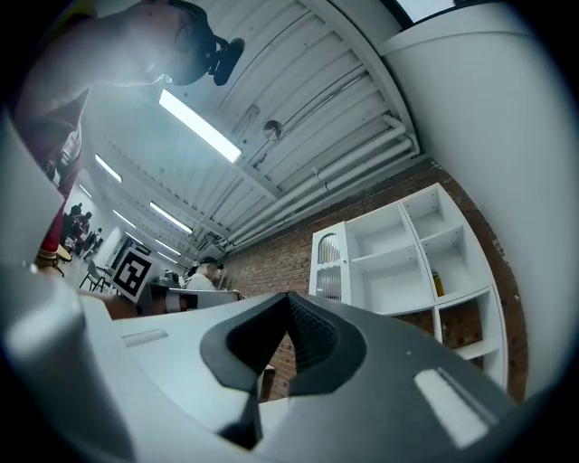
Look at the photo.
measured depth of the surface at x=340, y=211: 1.56 m
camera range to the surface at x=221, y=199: 2.47 m
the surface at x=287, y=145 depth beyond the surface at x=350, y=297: 0.88 m
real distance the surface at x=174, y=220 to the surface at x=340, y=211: 3.44 m
